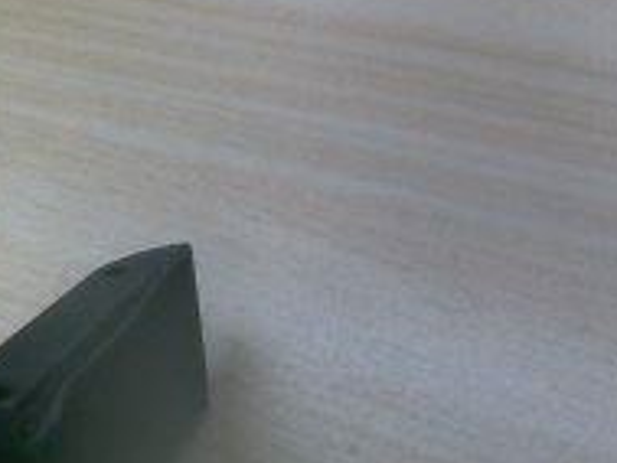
> How far is pixel (230, 30) from me, looking through this camera? Report lengths in mm. A rough figure will do. Tell me briefly.
144 millimeters from the camera.
> Tell me which of pixel (106, 83) and pixel (403, 288) sits nearer to the lens. Tell me briefly.
Pixel (403, 288), I think.
> I'd like the distance from the camera to pixel (386, 249). Report lengths in mm. A rough figure will do. Tell me briefly.
Roughly 119 millimeters.
> How far away does pixel (282, 327) sit from the point where this was shot? Report lengths in mm. A rough figure will do. Tell me briefly.
Looks like 117 millimeters.
> Tell me the distance from the camera to pixel (321, 301). Report lengths in mm. A rough figure will do. Tell me briefly.
118 millimeters.
> What's the depth to pixel (363, 125)? Report lengths in mm. A rough figure will do. Tell me briefly.
The depth is 131 millimeters.
> Any idea how far pixel (230, 30) is from pixel (363, 125)? Report lengths in mm. A rough figure will do. Tell me briefly.
It's about 35 millimeters.
> Pixel (403, 288) to pixel (282, 327), how far? Report lengths in mm. A rough figure will do. Tell me briefly.
It's about 20 millimeters.
